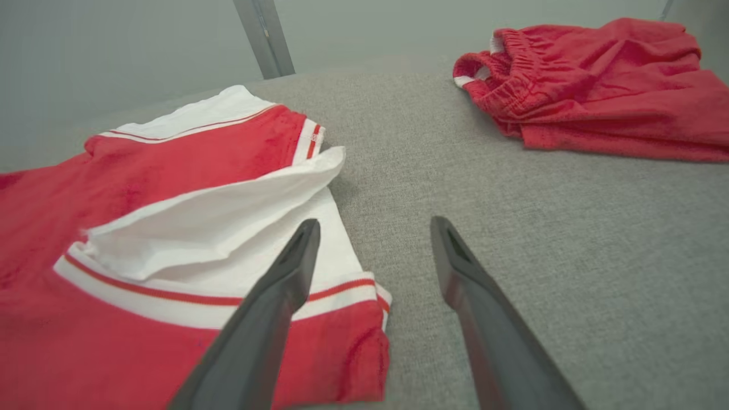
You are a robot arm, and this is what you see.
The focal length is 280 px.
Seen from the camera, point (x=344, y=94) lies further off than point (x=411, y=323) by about 0.155 m.
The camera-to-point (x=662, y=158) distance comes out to 0.172 m.
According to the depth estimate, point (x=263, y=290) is 0.074 m from the camera.
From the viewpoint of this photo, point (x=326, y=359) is 0.115 m away.
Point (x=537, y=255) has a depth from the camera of 0.140 m.
